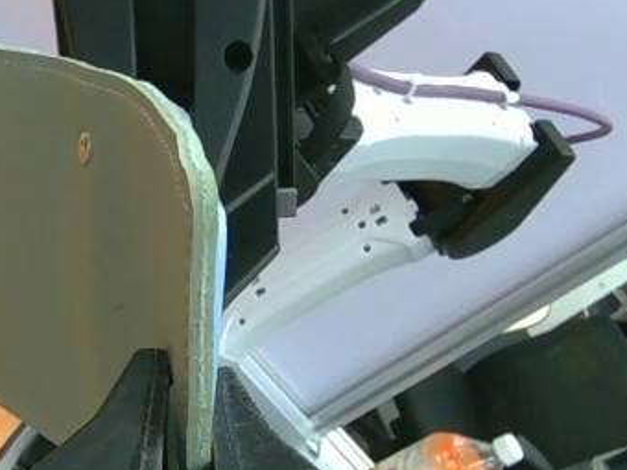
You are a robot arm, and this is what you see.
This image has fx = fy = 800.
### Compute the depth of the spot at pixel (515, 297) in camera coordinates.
35.8 inches

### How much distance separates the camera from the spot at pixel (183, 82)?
8.5 inches

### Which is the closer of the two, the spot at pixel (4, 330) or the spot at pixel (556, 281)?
the spot at pixel (4, 330)

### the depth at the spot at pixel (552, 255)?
35.3 inches

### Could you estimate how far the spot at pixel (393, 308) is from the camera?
37.1 inches

